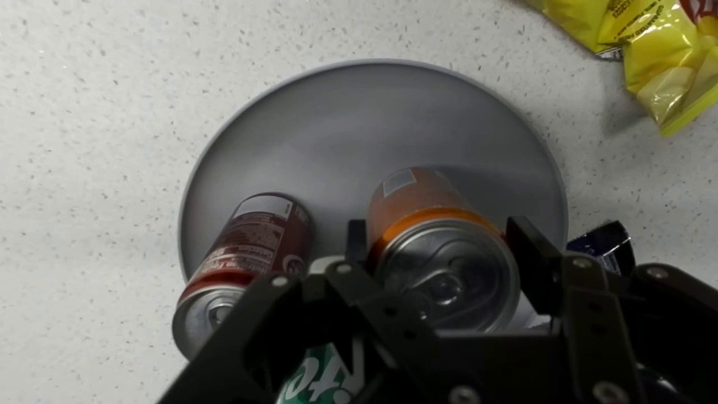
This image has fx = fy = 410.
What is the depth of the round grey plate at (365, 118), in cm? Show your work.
Real span ≈ 22.7 cm
Opposite edges: (190, 176), (546, 148)
Span in the image = √((546 − 190)² + (176 − 148)²) = 357 px
Depth = focal length × real span ÷ span in the image = 410 × 22.7 ÷ 357 = 26.1 cm
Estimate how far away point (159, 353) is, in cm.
32.8
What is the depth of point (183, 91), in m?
0.245
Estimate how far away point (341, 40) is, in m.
0.238
